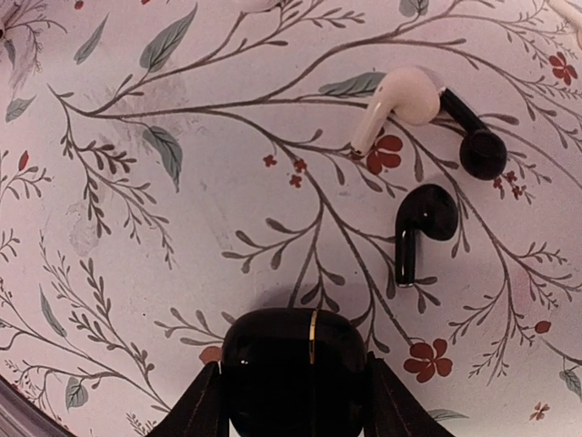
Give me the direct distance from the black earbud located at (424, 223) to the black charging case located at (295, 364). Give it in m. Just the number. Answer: 0.05
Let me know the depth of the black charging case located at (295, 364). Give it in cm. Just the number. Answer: 8
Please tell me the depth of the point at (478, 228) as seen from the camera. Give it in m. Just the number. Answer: 0.09
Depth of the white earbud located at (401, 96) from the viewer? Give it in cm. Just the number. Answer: 8
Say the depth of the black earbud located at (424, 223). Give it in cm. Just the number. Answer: 8
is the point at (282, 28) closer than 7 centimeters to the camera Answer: No.
